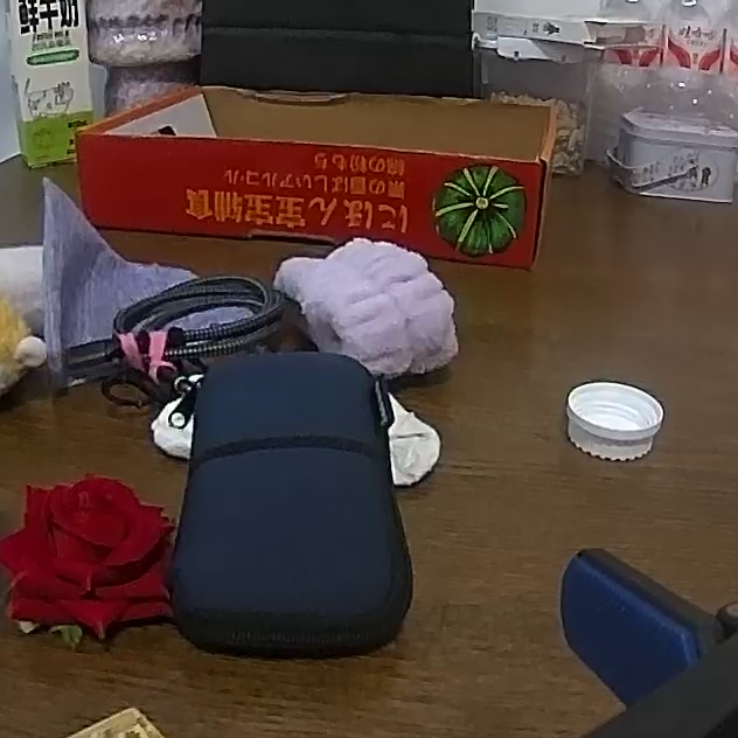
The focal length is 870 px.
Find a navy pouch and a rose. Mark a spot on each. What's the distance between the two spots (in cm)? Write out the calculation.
Navy pouch: at (290, 558), depth ≈ 24.9 cm
Rose: at (89, 554), depth ≈ 24.8 cm
Gap across the image ≈ 5.9 cm
Depth gap = 24.9 - 24.8 = 0.1 cm
Straight-line distance = √(gap across the image² + depth gap²) = √(5.9² + 0.1²) = 5.9 cm
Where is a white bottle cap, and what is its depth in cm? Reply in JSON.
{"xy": [614, 422], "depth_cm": 33.5}
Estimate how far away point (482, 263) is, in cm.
54.0
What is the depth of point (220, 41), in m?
0.78
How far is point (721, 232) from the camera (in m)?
0.61
